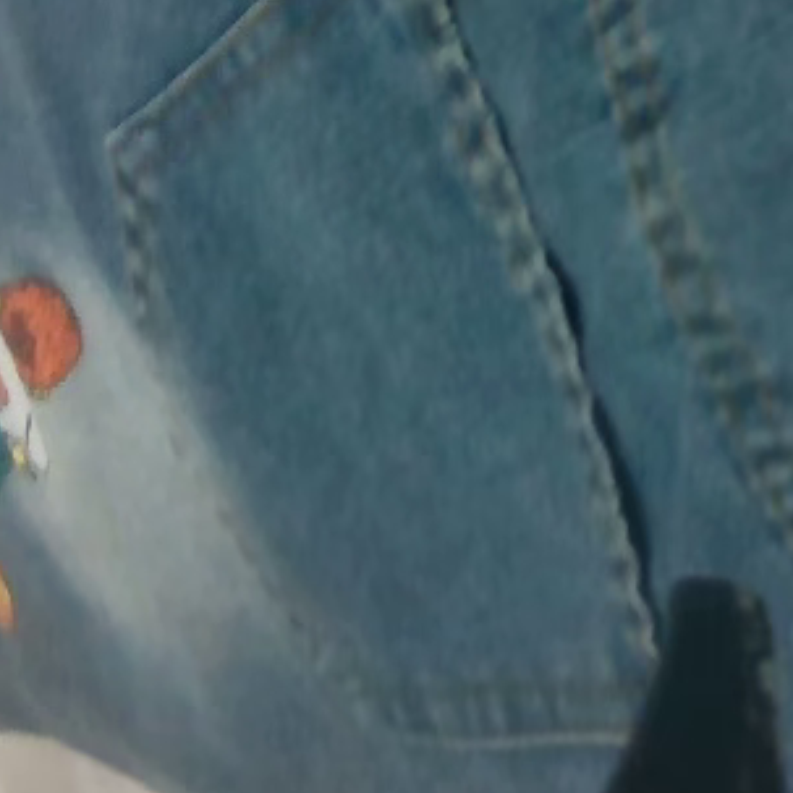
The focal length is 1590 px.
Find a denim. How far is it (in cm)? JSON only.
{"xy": [652, 3], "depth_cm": 18.9}
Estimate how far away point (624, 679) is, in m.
0.247
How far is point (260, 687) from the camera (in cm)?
35.4
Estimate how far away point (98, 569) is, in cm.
40.4
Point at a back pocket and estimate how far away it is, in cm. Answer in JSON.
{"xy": [346, 286], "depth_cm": 26.4}
